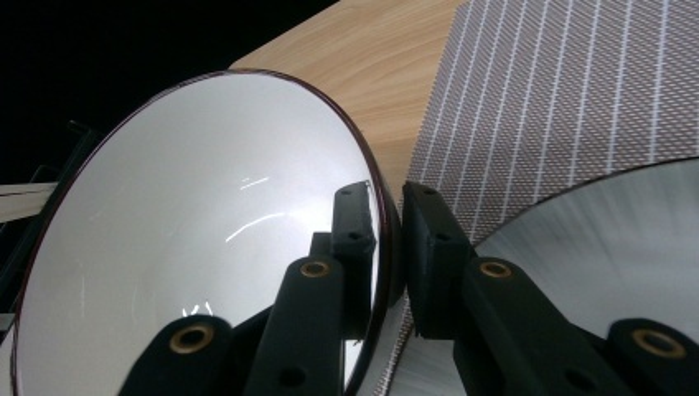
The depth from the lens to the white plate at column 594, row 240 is 11.6 centimeters.
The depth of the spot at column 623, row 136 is 14.2 centimeters.
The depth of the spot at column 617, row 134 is 14.4 centimeters.
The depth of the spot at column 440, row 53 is 24.3 centimeters.
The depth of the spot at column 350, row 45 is 34.1 centimeters.
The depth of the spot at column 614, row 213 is 11.2 centimeters.
